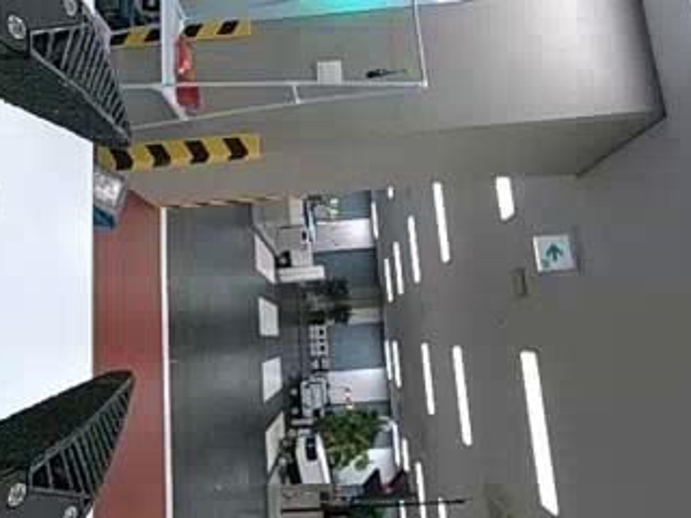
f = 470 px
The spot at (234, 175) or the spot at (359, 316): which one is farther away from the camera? The spot at (359, 316)
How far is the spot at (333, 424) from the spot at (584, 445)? 6.29 m
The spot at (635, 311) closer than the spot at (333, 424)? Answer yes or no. Yes
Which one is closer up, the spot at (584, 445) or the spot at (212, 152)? The spot at (212, 152)
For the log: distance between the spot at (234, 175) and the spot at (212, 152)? 0.30 m
